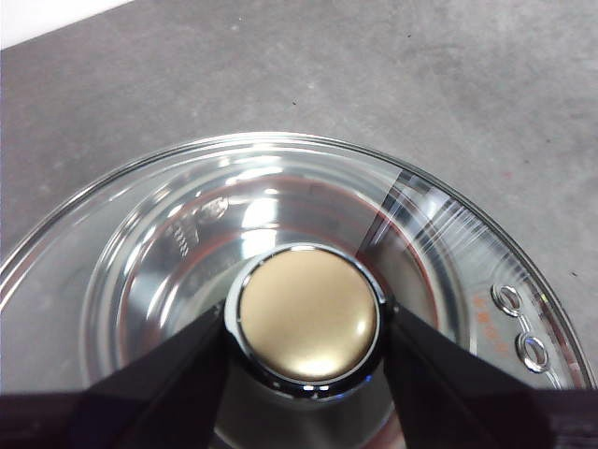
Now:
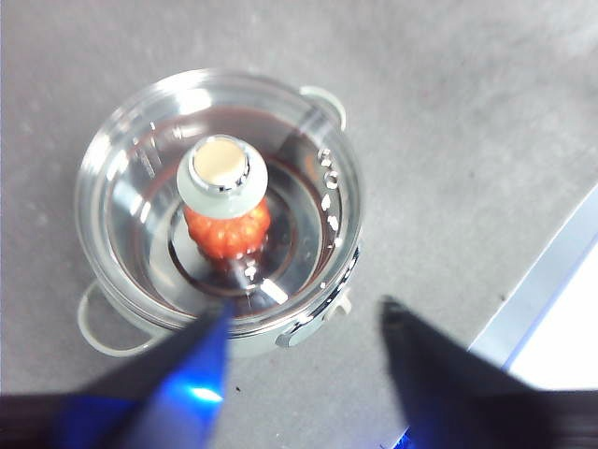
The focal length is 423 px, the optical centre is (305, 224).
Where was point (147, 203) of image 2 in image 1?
[176, 290]
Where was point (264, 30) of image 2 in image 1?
[323, 96]
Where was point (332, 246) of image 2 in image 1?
hidden
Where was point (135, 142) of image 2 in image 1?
[171, 214]
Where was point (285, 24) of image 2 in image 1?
[345, 92]
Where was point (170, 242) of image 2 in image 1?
hidden
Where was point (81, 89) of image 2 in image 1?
[115, 147]
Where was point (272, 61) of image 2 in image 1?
[330, 129]
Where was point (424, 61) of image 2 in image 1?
[503, 137]
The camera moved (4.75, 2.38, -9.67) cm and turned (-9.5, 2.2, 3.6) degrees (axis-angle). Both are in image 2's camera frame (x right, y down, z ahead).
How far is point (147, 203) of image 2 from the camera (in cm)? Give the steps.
In image 1: (176, 290)
Lens distortion: small
Without the rotation = (176, 290) rotated by (9.5, -2.2, -3.6) degrees = (162, 228)
Parallax in y = 228 - 203 = 25 px
Pixels from centre = 228 - 224 = 4 px
Depth = (focal length * move down - pixels from centre * move ahead) / parallax = (423 * 2.38 - 4 * (-9.67)) / 25 = (1006.74 - (-38.68)) / 25 = 1045.42 / 25 = 41.8 cm
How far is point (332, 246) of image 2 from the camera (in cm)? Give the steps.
In image 1: hidden, so can't triangulate
Depth by eye: about 37.5 cm
